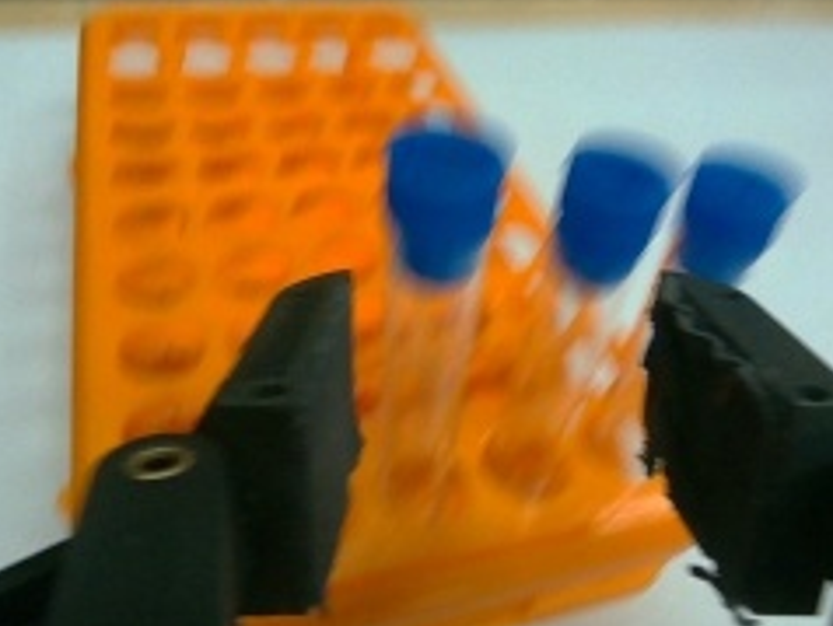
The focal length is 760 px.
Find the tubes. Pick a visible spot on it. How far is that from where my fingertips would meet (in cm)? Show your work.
Where the fingertips would meet: pixel (498, 359), depth ≈ 11.4 cm
Tubes: pixel (614, 211), depth ≈ 10.8 cm
Forward = object depth - fingertip depth = 10.8 - 11.4 = -0.6 cm
Right of the fingertips ≈ 1.6 cm
Down from the fingertips ≈ -2.1 cm
Straight-line distance = √(forward² + right² + down²) = √((-0.6)² + 1.6² + (-2.1)²) = 2.7 cm
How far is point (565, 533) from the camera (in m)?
0.149
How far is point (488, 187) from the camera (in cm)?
9.0
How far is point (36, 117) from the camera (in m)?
0.308
